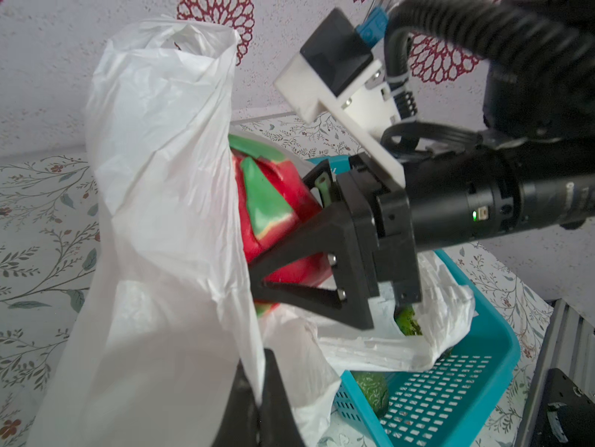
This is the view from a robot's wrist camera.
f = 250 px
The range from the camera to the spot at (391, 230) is 5 inches.
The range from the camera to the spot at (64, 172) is 14 inches.
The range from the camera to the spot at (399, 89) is 6 inches.
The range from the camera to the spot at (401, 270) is 5 inches.
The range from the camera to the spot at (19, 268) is 10 inches.
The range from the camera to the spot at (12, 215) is 11 inches.
